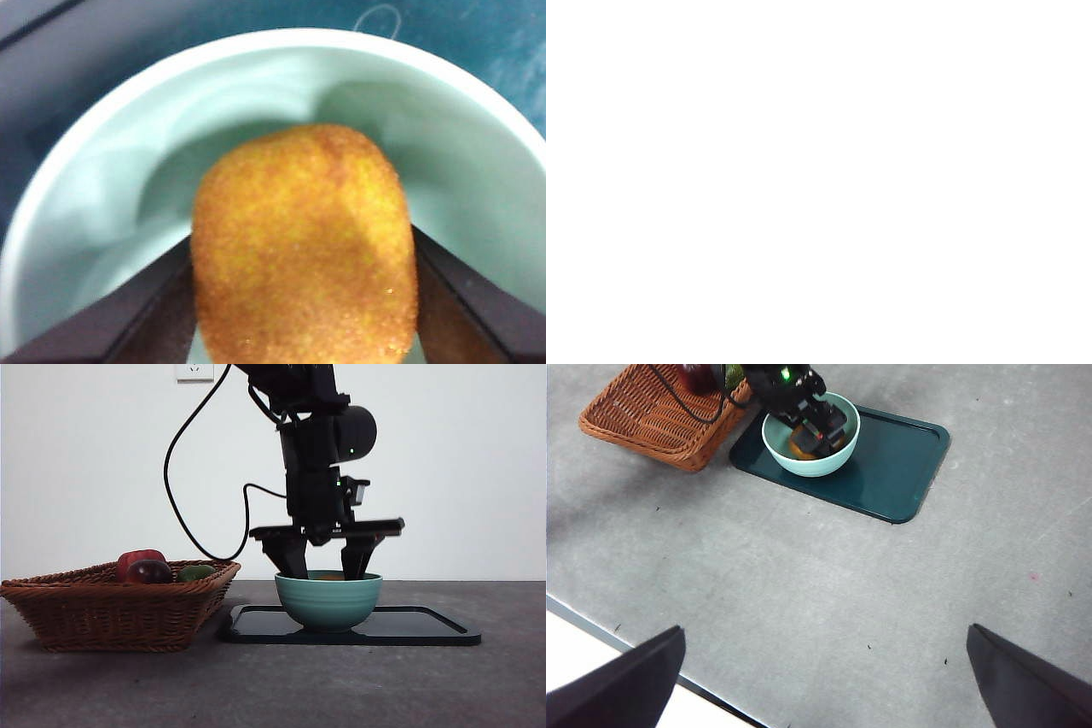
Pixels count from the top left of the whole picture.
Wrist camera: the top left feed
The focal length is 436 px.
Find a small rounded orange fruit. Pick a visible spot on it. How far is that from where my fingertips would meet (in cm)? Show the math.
Where the fingertips would meet: at (310, 238), depth ≈ 12.3 cm
Small rounded orange fruit: at (304, 244), depth ≈ 9.0 cm
Forward = object depth − fingertip depth = 9.0 − 12.3 = -3.3 cm
Right of the fingertips ≈ -0.1 cm
Down from the fingertips ≈ -0.7 cm
Straight-line distance = √(forward² + right² + down²) = √((-3.3)² + (-0.1)² + (-0.7)²) = 3.4 cm
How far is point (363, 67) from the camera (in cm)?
9.3
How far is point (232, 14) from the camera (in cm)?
13.7
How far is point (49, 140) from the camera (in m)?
0.14
